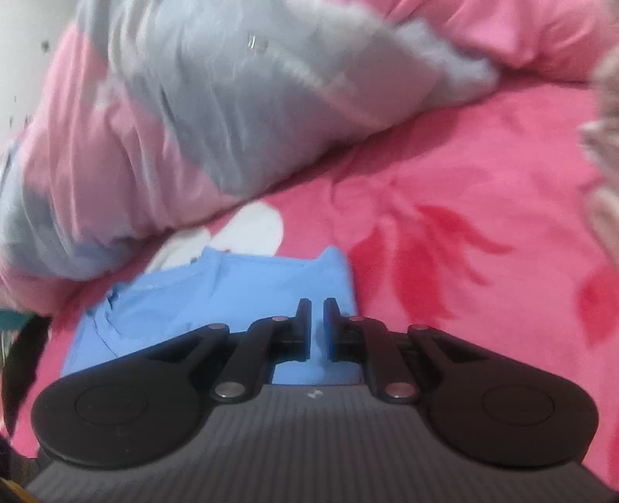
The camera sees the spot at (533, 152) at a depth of 185 millimeters.
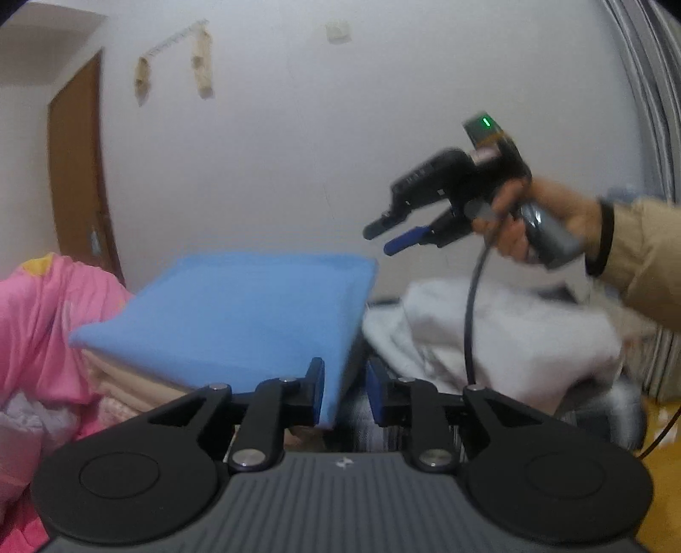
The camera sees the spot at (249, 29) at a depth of 949 millimeters.
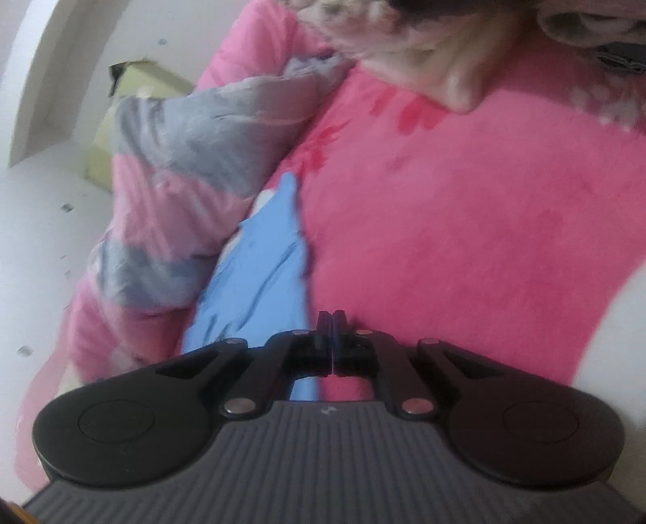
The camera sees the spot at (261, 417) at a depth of 53 millimeters.
